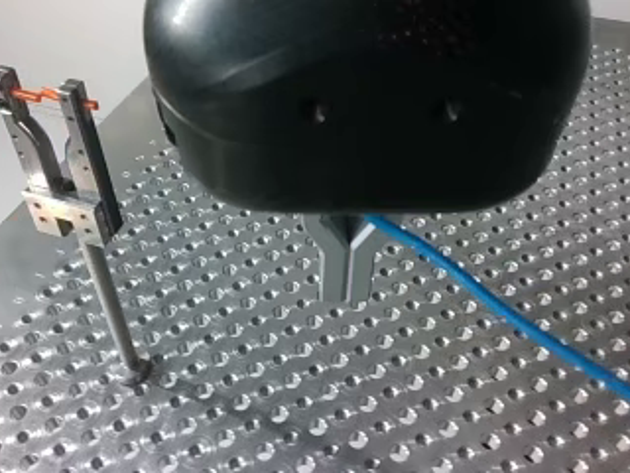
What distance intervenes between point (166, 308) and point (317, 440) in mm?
115

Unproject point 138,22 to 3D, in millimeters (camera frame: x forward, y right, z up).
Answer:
(1296, -380, 460)

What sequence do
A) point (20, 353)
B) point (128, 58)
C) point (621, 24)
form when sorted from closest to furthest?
point (20, 353) < point (621, 24) < point (128, 58)

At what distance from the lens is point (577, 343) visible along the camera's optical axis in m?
0.328

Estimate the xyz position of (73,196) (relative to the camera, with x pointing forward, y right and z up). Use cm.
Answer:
(21.5, -8.7, 1.5)

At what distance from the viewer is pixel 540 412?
0.299m

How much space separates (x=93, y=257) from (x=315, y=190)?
0.571ft

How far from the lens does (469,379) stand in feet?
1.021

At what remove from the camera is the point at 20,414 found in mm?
289

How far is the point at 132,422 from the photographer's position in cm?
28.7

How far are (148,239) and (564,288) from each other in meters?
0.253

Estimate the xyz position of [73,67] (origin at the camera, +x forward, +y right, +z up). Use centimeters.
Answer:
(144.6, -58.3, 40.7)

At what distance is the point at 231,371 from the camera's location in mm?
308

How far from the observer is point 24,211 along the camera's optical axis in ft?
1.265

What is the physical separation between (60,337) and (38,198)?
13.0 centimetres

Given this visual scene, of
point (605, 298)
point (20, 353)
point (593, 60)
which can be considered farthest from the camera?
point (593, 60)

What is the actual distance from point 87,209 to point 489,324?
0.741 ft

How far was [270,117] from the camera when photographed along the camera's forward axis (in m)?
0.081

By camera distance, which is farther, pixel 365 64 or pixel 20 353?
pixel 20 353

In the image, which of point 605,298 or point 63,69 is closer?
point 605,298

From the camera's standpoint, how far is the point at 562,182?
424 millimetres

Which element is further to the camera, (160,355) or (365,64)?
(160,355)

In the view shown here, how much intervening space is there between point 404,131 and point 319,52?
0.017 metres
